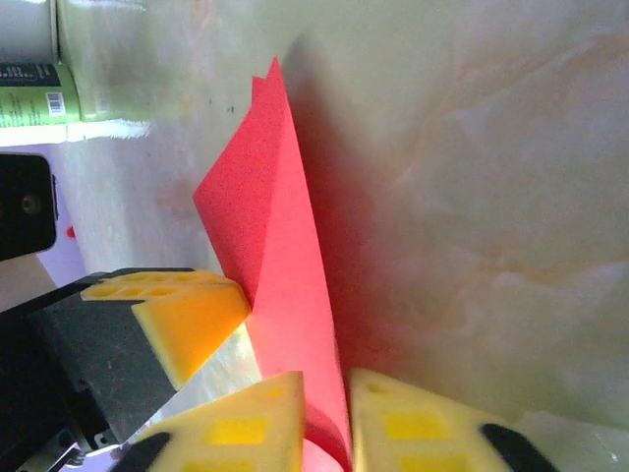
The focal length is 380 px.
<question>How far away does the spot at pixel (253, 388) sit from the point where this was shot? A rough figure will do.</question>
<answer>8 centimeters</answer>
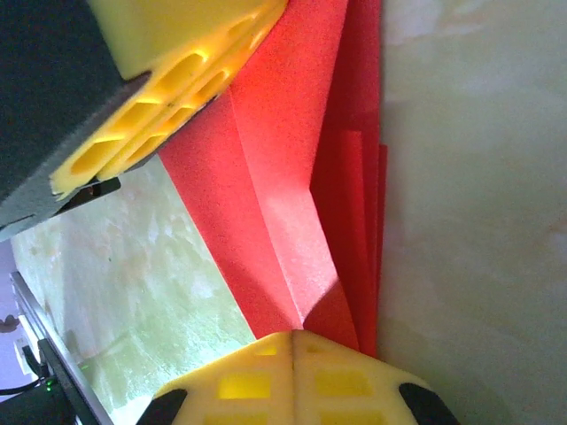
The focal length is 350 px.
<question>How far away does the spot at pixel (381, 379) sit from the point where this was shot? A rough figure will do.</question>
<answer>7 centimeters</answer>
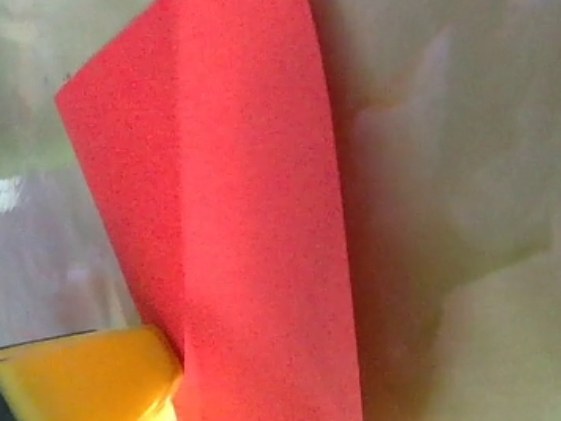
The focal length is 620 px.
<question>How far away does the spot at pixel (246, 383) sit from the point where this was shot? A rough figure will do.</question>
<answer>12 centimeters</answer>
